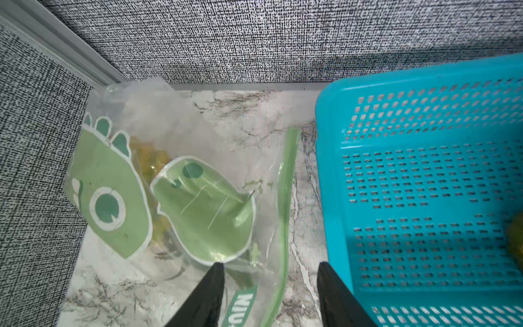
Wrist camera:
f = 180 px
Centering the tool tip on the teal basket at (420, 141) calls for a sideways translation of 22.1 cm to the right.
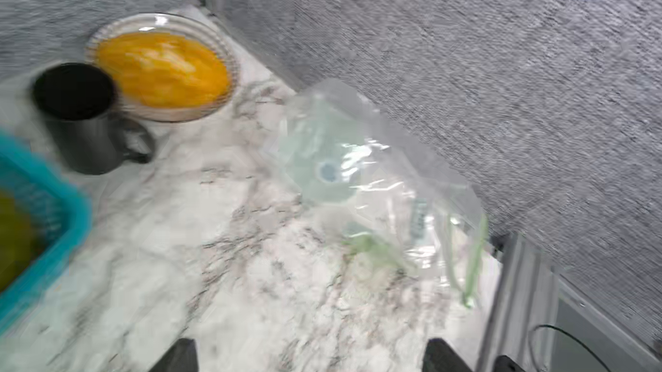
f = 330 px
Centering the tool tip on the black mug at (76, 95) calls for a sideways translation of 25.1 cm to the left.
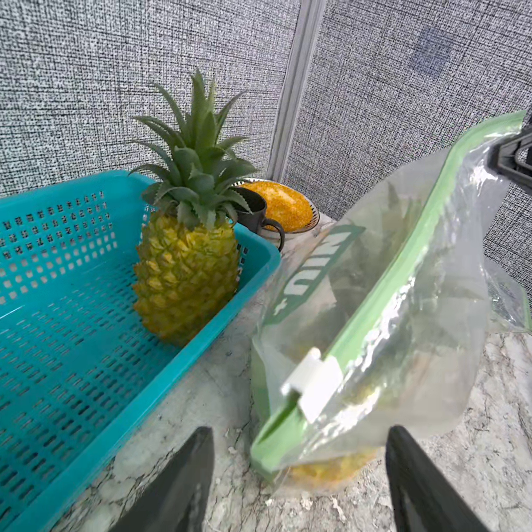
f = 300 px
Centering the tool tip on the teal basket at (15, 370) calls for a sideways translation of 26.4 cm to the left.
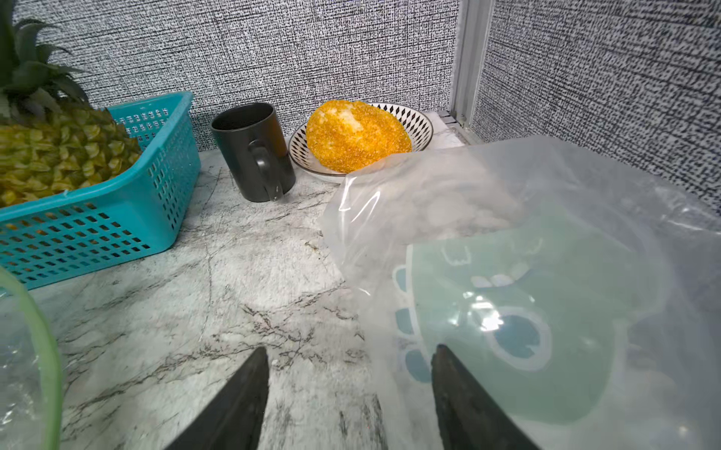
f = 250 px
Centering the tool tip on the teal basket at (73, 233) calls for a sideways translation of 27.1 cm to the left.
